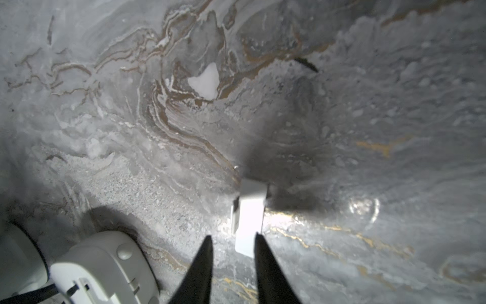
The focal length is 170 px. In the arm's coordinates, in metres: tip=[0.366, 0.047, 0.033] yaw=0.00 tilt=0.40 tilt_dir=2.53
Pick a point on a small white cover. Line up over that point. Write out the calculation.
Small white cover: pixel (249, 210)
Where the gripper would land: (248, 219)
Error right in the image ≈ 0.001 m
Error up in the image ≈ 0.006 m
Image right, in the arm's axes = (cos(yaw), sin(yaw)) = (cos(0.00), sin(0.00)) = (1.000, 0.000)
Image up, in the arm's axes = (-sin(yaw), cos(yaw)) = (0.000, 1.000)
Move = error right · image right + error up · image up = 0.001 · (1.000, 0.000) + 0.006 · (0.000, 1.000) = (0.001, 0.006) m
Target = tip + move = (0.366, 0.047) + (0.001, 0.006) = (0.367, 0.053) m
Length of the move = √(0.001² + 0.006²) = 0.006 m
Already lined up (within 0.02 m)? 0.006 < 0.02, so yes
